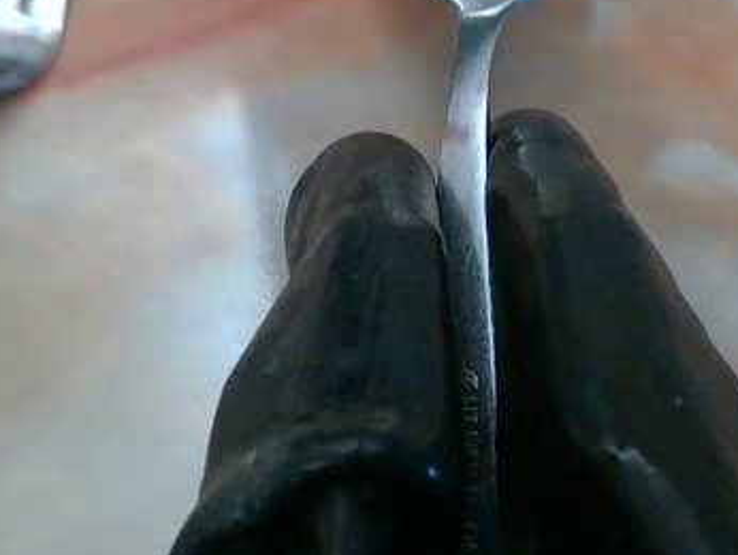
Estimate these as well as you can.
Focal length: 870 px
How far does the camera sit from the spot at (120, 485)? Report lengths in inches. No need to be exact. Maybe 4 inches.
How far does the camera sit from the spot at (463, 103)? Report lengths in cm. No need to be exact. It's about 11 centimeters away.
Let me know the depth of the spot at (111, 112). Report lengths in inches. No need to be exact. Approximately 5 inches.
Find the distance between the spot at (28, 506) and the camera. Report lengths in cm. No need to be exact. I'd estimate 9 centimeters.
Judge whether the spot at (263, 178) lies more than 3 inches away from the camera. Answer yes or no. Yes
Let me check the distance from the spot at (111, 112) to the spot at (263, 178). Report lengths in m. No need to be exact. roughly 0.02 meters
